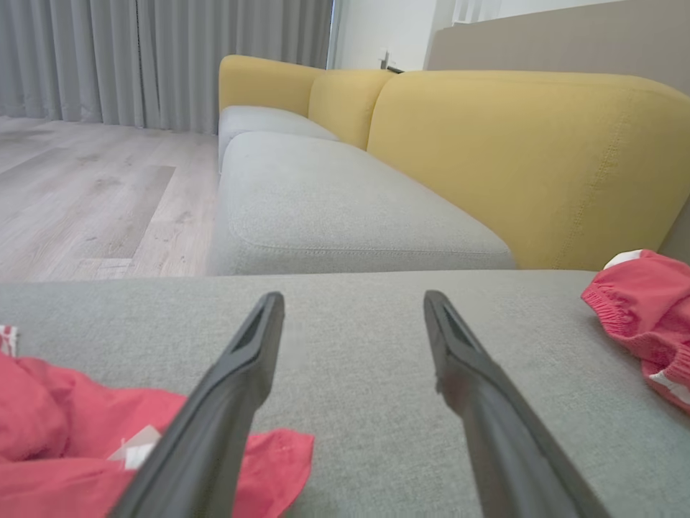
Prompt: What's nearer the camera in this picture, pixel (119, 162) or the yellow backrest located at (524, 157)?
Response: The yellow backrest located at (524, 157).

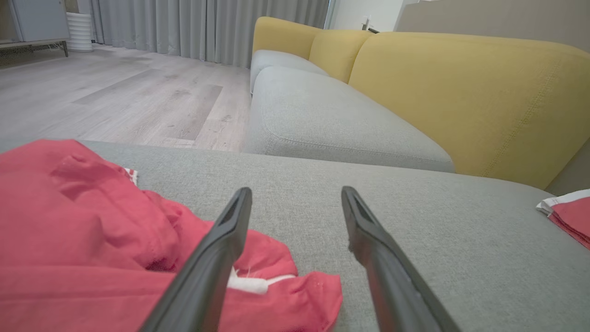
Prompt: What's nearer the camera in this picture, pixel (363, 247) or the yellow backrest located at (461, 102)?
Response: Pixel (363, 247).

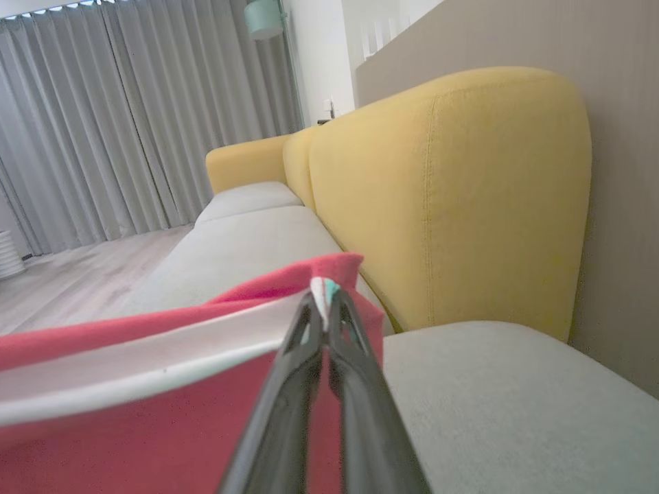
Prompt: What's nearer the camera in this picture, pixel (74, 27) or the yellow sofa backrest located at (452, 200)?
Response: The yellow sofa backrest located at (452, 200).

